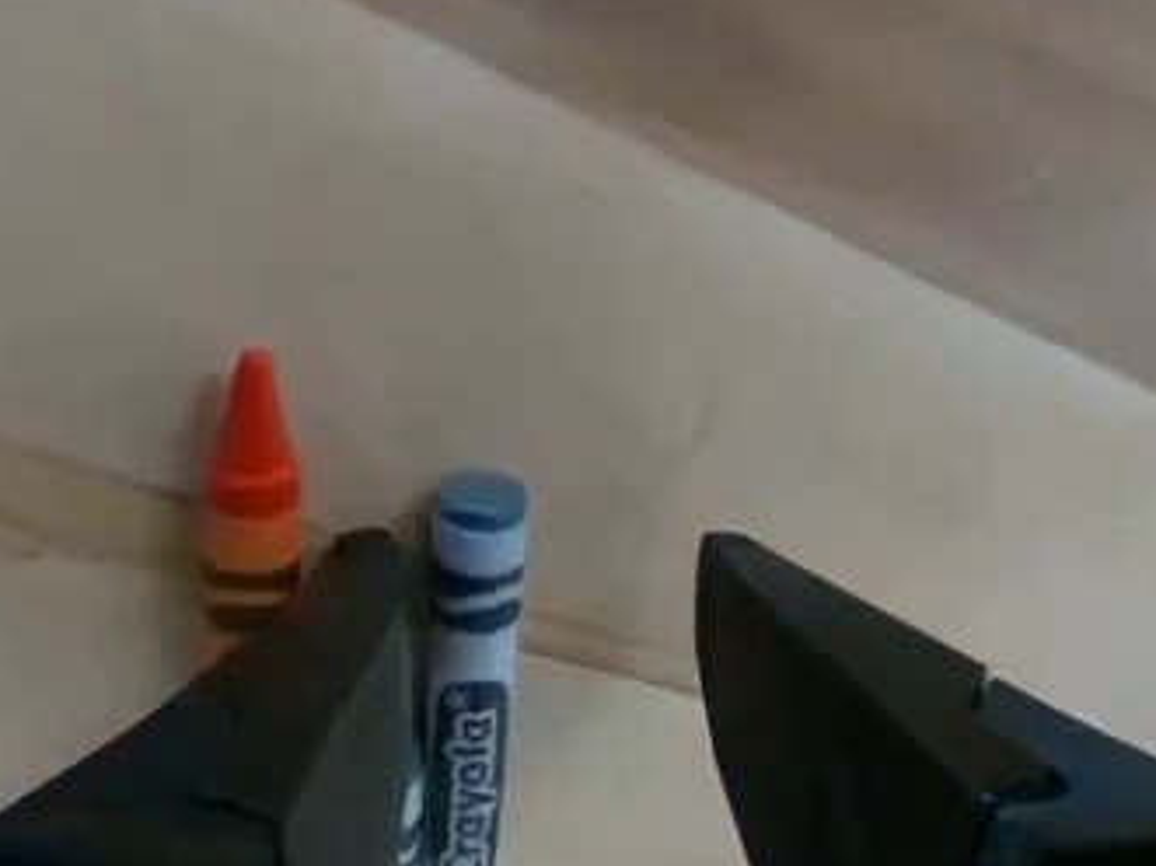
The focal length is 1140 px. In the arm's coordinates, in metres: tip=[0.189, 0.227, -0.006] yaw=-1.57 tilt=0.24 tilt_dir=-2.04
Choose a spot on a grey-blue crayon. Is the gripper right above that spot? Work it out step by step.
Grey-blue crayon: pixel (469, 647)
Spot straight below the gripper: (557, 545)
Gap right in the image ≈ -0.010 m
Gap up in the image ≈ -0.006 m
Image right, in the arm's axes = (cos(yaw), sin(yaw)) = (cos(-1.57), sin(-1.57)) = (0.001, -1.000)
Image up, in the arm's axes = (-sin(yaw), cos(yaw)) = (1.000, 0.001)
Move = gap right × image right + gap up × image up = -0.010 × (0.001, -1.000) + (-0.006) × (1.000, 0.001) = (-0.006, 0.010) m
Target = tip + move = (0.189, 0.227) + (-0.006, 0.010) = (0.183, 0.237) m
Length of the move = √((-0.006)² + 0.010²) = 0.012 m
Lined up (within 0.02 m)? 0.012 < 0.02, so yes
